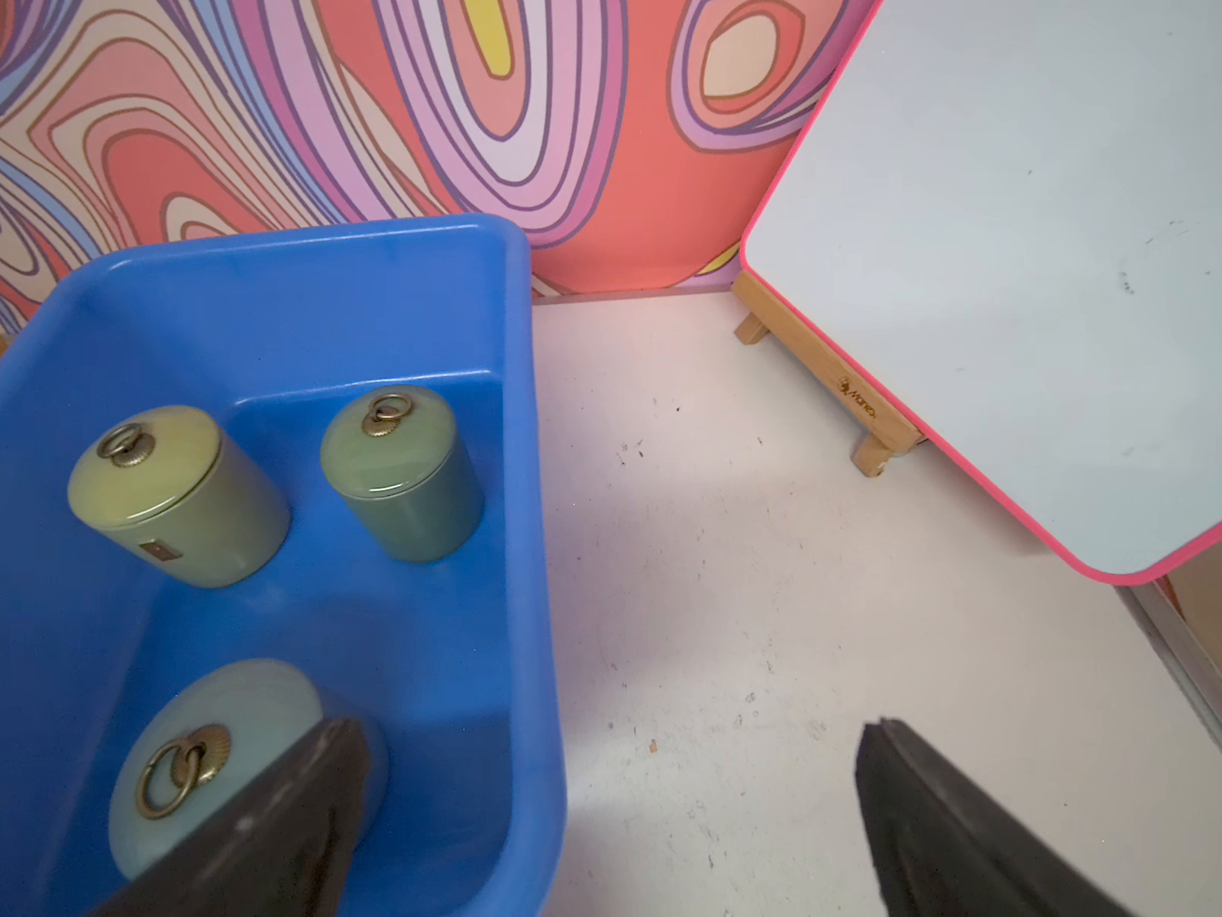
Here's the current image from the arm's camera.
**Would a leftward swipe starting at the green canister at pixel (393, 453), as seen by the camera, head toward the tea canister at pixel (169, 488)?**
yes

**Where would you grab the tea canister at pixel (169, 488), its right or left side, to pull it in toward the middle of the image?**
right

